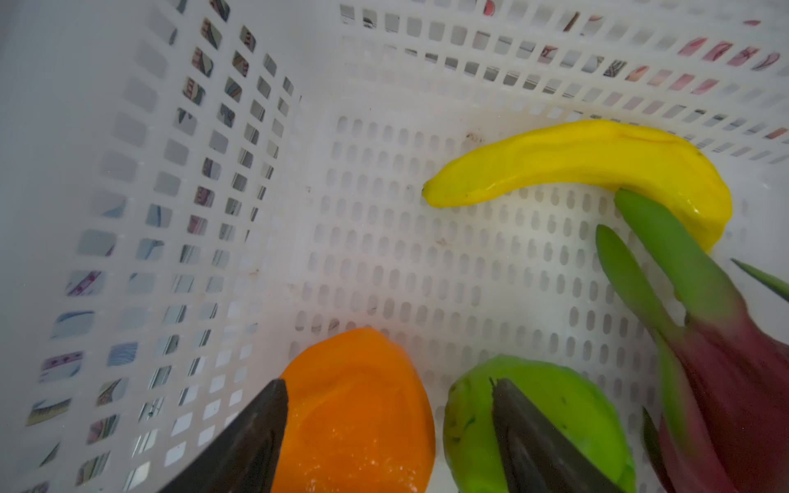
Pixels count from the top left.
With y measured upward from the image's bottom edge, which of the yellow fruit located at <601, 153> or the green fruit located at <571, 401> comes first when sorting by y ascending?
[a] the yellow fruit [b] the green fruit
[b] the green fruit
Would a gripper starting at the left edge of the image have more or less risk of hitting the green fruit located at <571, 401> than one at the right edge?
[a] less [b] more
[a] less
